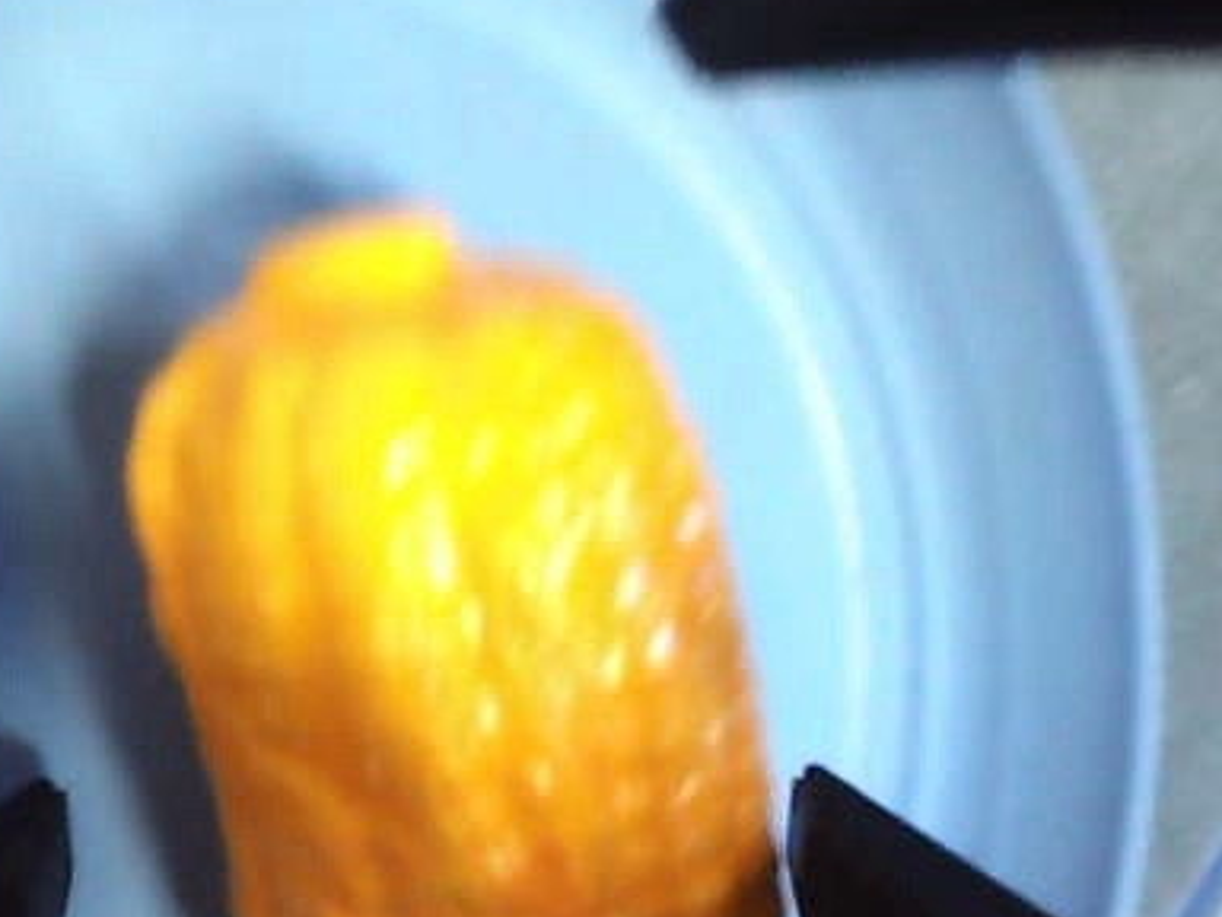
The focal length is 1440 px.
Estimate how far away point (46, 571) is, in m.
0.148
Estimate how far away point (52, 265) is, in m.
0.146
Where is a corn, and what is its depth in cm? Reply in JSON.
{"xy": [472, 721], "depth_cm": 10.6}
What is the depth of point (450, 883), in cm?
11.0
